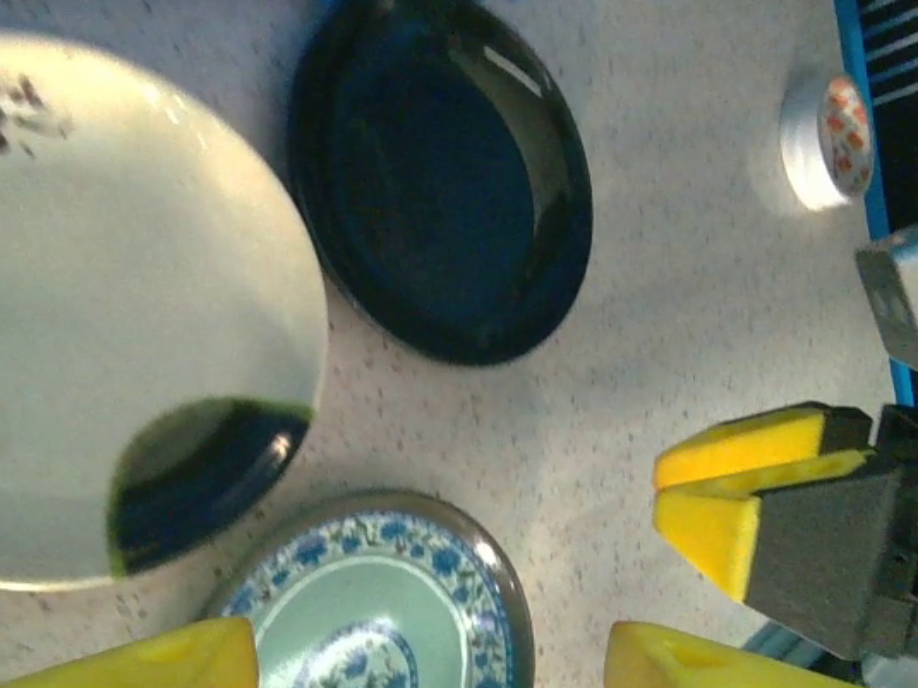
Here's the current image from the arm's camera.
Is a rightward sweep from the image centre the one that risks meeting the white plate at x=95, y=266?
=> no
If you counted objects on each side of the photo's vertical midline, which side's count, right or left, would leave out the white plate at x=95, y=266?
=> right
